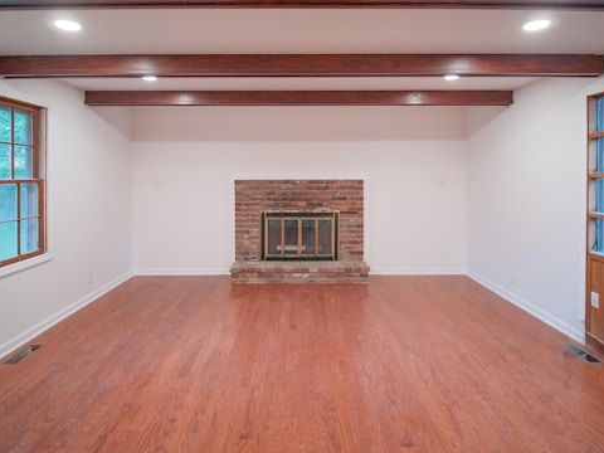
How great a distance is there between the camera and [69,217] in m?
4.64

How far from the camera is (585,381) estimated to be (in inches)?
122

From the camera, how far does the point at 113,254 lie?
5.82 meters

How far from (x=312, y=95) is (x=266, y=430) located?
12.1 ft

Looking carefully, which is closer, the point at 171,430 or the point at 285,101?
the point at 171,430

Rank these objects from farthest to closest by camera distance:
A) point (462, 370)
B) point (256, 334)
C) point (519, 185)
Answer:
point (519, 185), point (256, 334), point (462, 370)

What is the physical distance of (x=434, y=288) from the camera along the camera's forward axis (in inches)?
227

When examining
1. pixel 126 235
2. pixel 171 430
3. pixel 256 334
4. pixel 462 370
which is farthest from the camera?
pixel 126 235

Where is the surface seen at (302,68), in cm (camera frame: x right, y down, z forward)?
(0, -125, 362)

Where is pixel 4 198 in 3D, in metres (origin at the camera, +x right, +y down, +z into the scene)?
(-2.46, -0.23, 3.76)

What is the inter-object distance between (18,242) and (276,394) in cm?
267

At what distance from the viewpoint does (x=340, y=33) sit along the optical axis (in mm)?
3126

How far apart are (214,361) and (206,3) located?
243 cm

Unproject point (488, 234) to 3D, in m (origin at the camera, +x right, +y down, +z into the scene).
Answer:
(2.37, 0.10, 5.80)

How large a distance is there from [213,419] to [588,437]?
2.03 m

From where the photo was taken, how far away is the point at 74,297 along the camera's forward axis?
475 cm

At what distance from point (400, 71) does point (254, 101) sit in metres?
1.95

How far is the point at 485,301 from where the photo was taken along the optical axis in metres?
5.17

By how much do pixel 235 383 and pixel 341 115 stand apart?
437 centimetres

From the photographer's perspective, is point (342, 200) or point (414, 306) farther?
point (342, 200)

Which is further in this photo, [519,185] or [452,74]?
[519,185]

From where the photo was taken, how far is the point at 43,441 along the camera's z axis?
7.82 feet

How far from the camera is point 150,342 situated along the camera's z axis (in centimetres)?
383
